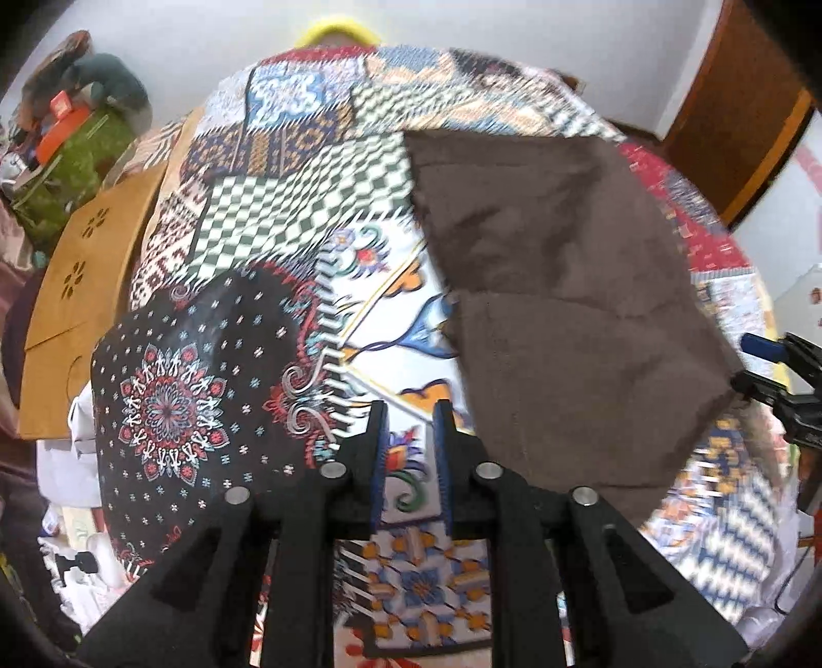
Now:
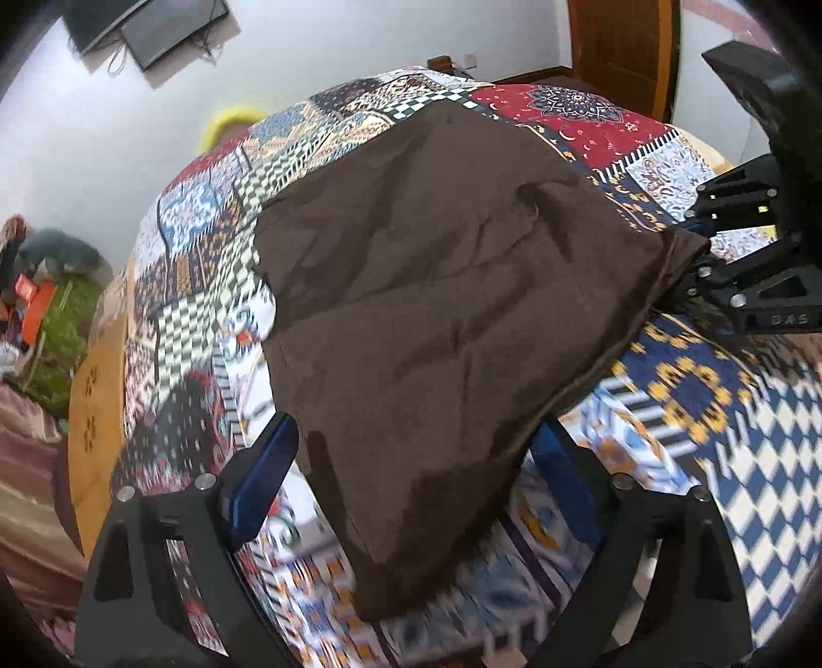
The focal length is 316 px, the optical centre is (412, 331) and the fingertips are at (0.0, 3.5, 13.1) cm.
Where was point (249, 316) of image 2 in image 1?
[379, 237]
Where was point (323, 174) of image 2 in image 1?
[490, 142]
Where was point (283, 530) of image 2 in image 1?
[405, 490]
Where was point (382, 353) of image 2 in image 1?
[584, 364]
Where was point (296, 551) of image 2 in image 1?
[415, 515]
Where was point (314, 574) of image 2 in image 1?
[431, 542]
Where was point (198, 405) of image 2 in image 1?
[277, 307]
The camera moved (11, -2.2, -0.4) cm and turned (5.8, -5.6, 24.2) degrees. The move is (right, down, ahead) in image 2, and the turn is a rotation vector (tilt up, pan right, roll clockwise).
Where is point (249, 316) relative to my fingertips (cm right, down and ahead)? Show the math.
Same point in image 1: (379, 237)
Lens distortion: too large to triangulate
Depth by eye ≈ 23.6 cm
Right of the camera ≈ -13.4 cm
Down from the camera ≈ -1.3 cm
Offset = (right, down, depth) - fingertips = (-13.4, -1.3, 23.6) - (0.0, 3.5, 13.1) = (-13.4, -4.8, 10.5) cm
Between the fingers? no
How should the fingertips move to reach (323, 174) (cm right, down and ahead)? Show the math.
Same point in image 1: (490, 142)
Lens distortion: too large to triangulate
Depth by eye ≈ 26.6 cm
Right of the camera ≈ -8.5 cm
Down from the camera ≈ -14.9 cm
Offset = (right, down, depth) - fingertips = (-8.5, -14.9, 26.6) - (0.0, 3.5, 13.1) = (-8.5, -18.4, 13.5) cm
Between the fingers? no
